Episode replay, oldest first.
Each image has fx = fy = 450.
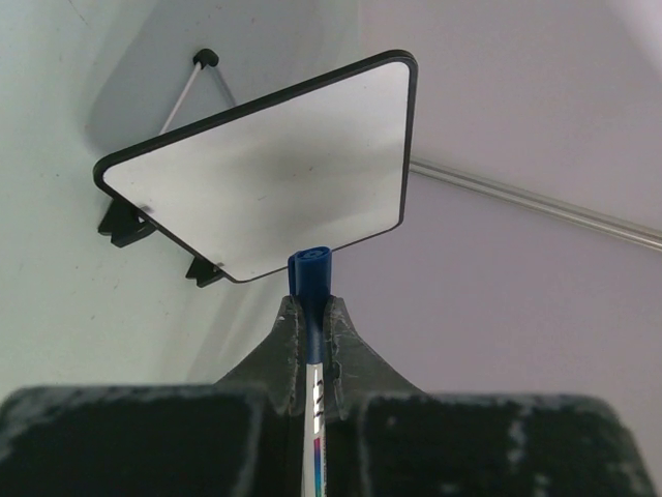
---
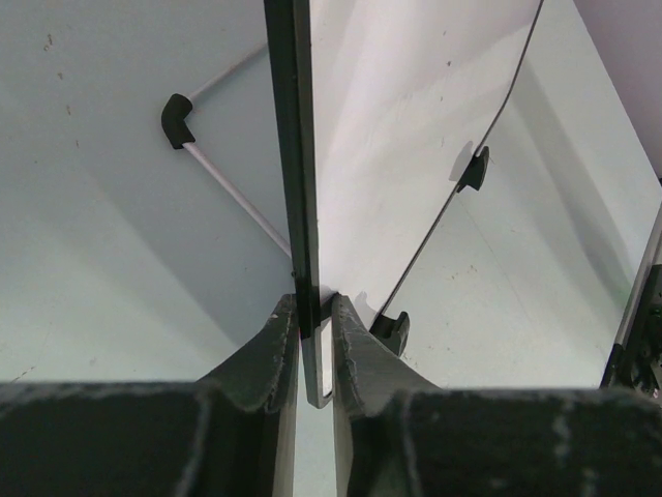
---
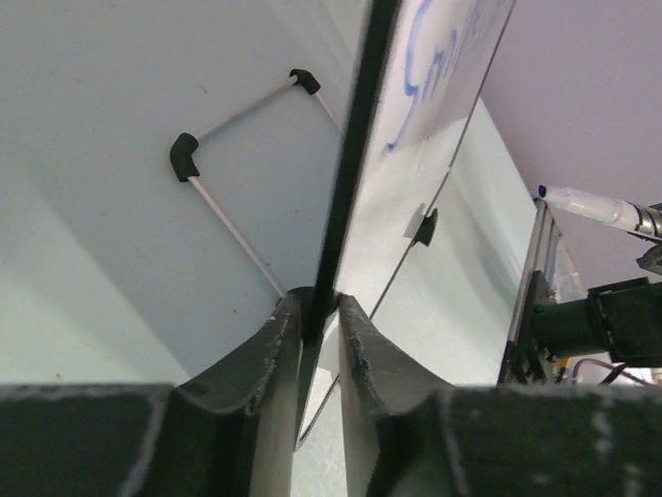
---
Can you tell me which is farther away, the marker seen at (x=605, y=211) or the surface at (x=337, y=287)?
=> From the camera's viewpoint, the farther of the marker seen at (x=605, y=211) and the surface at (x=337, y=287) is the marker seen at (x=605, y=211).
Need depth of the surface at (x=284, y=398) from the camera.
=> The surface at (x=284, y=398) is at a depth of 3.4 inches.
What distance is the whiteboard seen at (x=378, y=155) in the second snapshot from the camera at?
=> Along the camera's viewing axis, the whiteboard seen at (x=378, y=155) in the second snapshot is 5.5 inches out.
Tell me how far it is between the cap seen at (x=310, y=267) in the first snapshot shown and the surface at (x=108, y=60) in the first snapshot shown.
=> From the cap seen at (x=310, y=267) in the first snapshot shown to the surface at (x=108, y=60) in the first snapshot shown it is 8.9 inches.
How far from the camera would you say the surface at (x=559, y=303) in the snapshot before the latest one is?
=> The distance between the camera and the surface at (x=559, y=303) in the snapshot before the latest one comes out to 15.9 inches.
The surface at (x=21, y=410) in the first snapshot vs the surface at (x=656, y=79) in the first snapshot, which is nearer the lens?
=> Between the surface at (x=21, y=410) in the first snapshot and the surface at (x=656, y=79) in the first snapshot, the one that comes first in depth is the surface at (x=21, y=410) in the first snapshot.
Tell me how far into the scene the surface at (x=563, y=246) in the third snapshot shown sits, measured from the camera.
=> The surface at (x=563, y=246) in the third snapshot shown lies at roughly 30.3 inches from the camera.
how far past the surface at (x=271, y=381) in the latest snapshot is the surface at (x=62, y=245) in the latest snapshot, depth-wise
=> The depth gap between the surface at (x=271, y=381) in the latest snapshot and the farther surface at (x=62, y=245) in the latest snapshot is 3.9 inches.
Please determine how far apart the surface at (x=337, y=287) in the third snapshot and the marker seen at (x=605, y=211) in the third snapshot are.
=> In the real scene, the surface at (x=337, y=287) in the third snapshot and the marker seen at (x=605, y=211) in the third snapshot are separated by 4.0 inches, point to point.
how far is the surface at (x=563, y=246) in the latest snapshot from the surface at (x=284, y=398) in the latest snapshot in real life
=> As the crow flies, the surface at (x=284, y=398) in the latest snapshot to the surface at (x=563, y=246) in the latest snapshot is 31.4 inches.
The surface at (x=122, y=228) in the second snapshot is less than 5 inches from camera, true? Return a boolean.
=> false
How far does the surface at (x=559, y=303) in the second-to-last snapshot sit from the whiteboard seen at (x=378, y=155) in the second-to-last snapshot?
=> The real-world distance between the whiteboard seen at (x=378, y=155) in the second-to-last snapshot and the surface at (x=559, y=303) in the second-to-last snapshot is approximately 13.2 inches.
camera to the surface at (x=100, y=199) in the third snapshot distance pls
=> The surface at (x=100, y=199) in the third snapshot sits 7.6 inches from the camera.
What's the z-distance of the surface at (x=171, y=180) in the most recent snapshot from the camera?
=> The depth at the surface at (x=171, y=180) in the most recent snapshot is 8.8 inches.
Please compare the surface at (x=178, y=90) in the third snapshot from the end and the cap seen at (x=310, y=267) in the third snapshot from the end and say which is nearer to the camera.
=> In the depth comparison of the surface at (x=178, y=90) in the third snapshot from the end and the cap seen at (x=310, y=267) in the third snapshot from the end, the closer one is the cap seen at (x=310, y=267) in the third snapshot from the end.
